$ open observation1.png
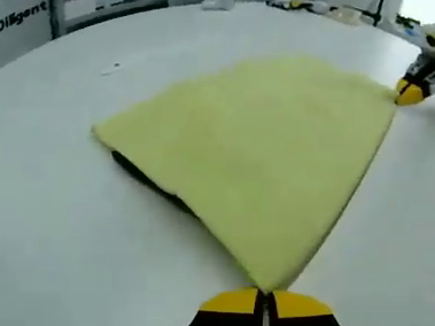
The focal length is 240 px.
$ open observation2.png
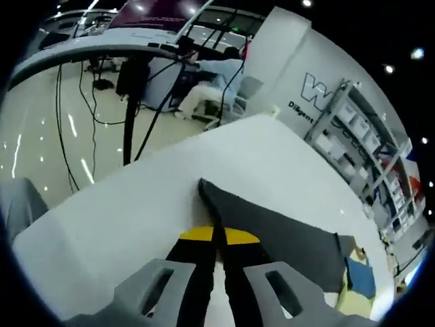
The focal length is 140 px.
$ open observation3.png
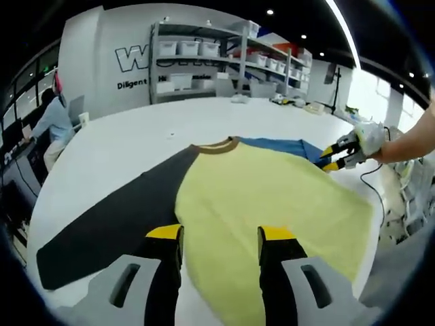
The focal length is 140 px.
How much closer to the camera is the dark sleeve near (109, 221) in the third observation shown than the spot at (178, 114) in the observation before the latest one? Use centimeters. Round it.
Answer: 171 centimeters
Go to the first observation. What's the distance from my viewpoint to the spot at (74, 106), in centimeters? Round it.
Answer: 27 centimeters
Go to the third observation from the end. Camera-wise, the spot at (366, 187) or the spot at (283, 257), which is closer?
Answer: The spot at (283, 257)
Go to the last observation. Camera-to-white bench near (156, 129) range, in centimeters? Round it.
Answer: 47 centimeters
